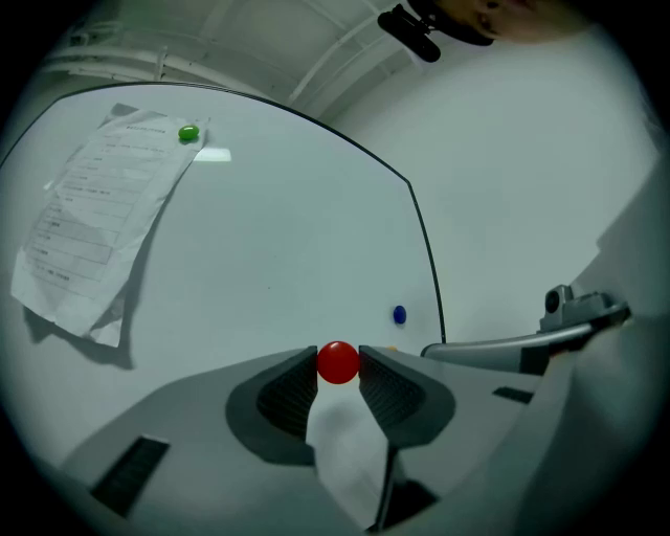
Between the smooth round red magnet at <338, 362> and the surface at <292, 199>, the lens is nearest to the smooth round red magnet at <338, 362>.
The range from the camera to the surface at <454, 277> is 48 cm.
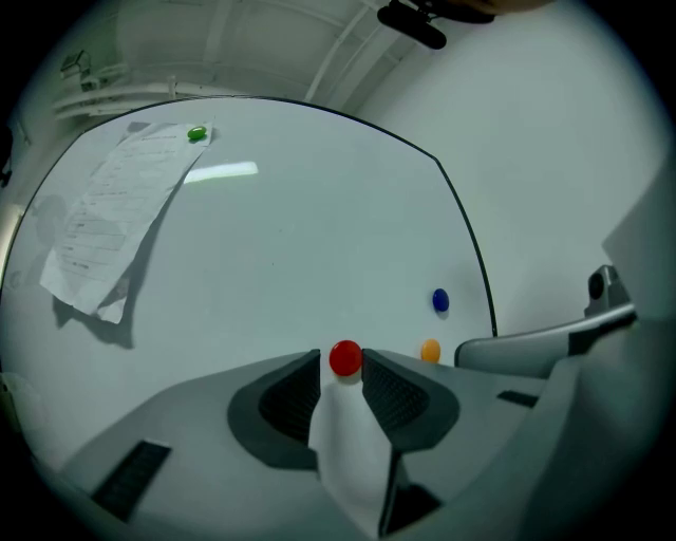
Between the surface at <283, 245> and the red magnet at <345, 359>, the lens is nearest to the red magnet at <345, 359>.
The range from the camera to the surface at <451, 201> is 30 cm.
